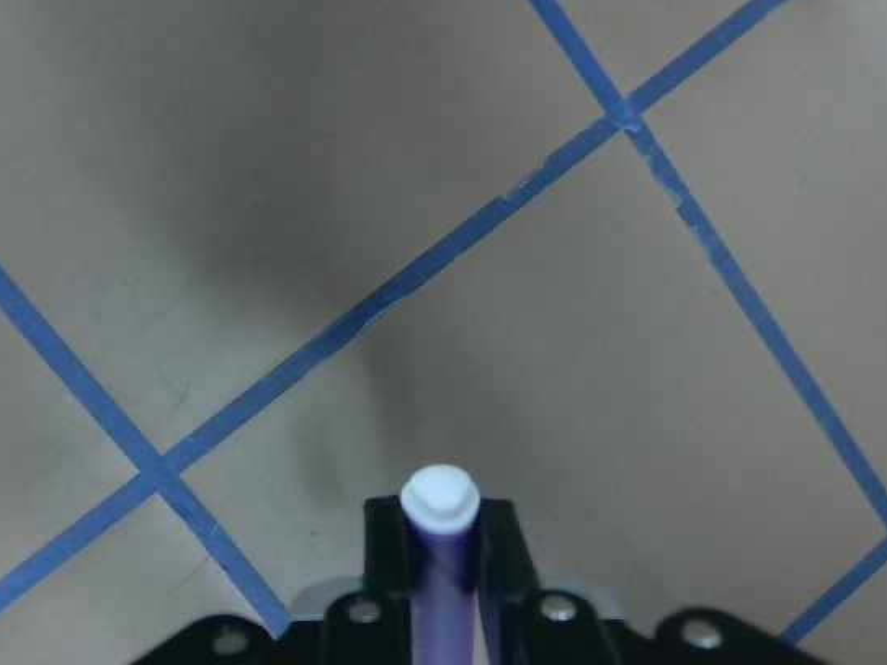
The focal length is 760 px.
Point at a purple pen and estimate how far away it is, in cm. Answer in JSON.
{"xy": [438, 497], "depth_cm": 15.0}
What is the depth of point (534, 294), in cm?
32.0
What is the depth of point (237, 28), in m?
0.30
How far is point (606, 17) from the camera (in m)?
0.32
